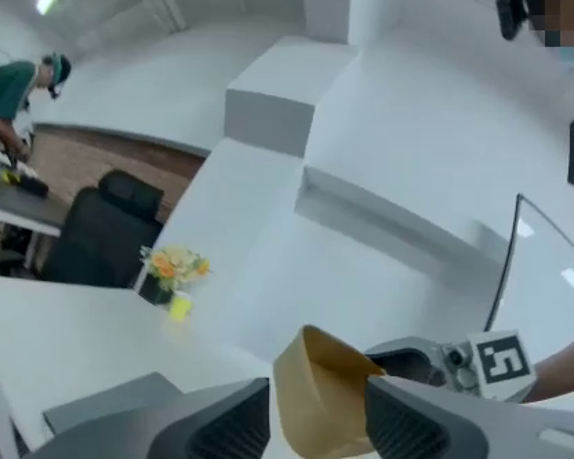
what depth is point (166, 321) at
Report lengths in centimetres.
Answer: roughly 54.9 centimetres
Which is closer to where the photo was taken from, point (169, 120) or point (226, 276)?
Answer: point (226, 276)
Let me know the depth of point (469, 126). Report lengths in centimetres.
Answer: roughly 82.2 centimetres
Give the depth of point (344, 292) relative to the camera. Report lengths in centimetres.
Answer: roughly 81.1 centimetres
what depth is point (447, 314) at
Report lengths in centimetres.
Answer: roughly 70.1 centimetres
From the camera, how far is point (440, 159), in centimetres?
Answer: roughly 77.4 centimetres
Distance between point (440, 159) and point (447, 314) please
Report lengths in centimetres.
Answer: roughly 70.1 centimetres
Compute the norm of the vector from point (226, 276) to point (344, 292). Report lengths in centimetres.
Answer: roughly 46.9 centimetres
